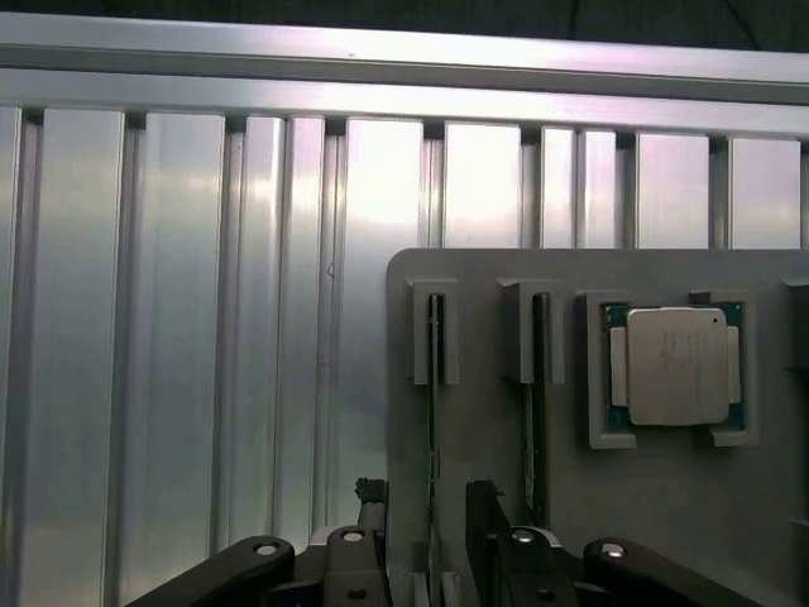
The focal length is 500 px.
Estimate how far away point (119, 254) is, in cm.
19.6
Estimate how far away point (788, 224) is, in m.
0.205
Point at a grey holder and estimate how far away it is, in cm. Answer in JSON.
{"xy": [480, 318], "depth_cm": 19.2}
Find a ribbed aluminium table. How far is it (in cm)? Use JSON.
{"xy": [191, 318], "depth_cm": 19.6}
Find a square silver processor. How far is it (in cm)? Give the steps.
Location: (670, 367)
Edges: (681, 307), (681, 425)
Size in the image = 425 - 307 = 118 px
True size ≈ 4.3 cm
Distance from the camera = focal length · true size / size in the image = 500 · 4.3 / 118 = 18.2 cm
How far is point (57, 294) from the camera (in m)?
0.193
